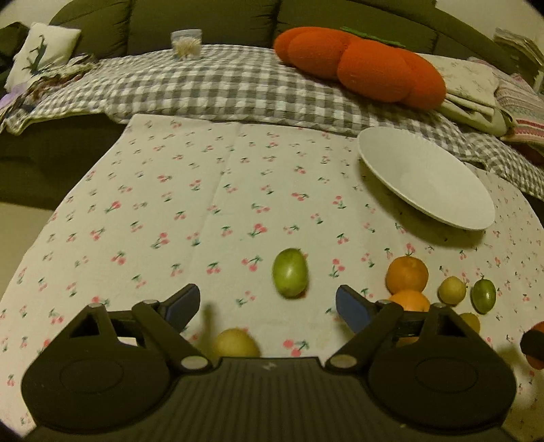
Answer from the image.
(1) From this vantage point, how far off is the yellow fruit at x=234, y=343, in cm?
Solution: The yellow fruit at x=234, y=343 appears at a camera distance of 13.8 cm.
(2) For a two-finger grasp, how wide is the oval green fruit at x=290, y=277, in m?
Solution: From the image, the width of the oval green fruit at x=290, y=277 is estimated at 0.027 m.
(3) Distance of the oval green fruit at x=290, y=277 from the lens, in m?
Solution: The oval green fruit at x=290, y=277 lies at roughly 0.176 m from the camera.
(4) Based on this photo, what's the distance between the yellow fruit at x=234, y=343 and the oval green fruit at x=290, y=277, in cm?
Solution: The oval green fruit at x=290, y=277 lies at a distance from the yellow fruit at x=234, y=343 of about 6.2 cm.
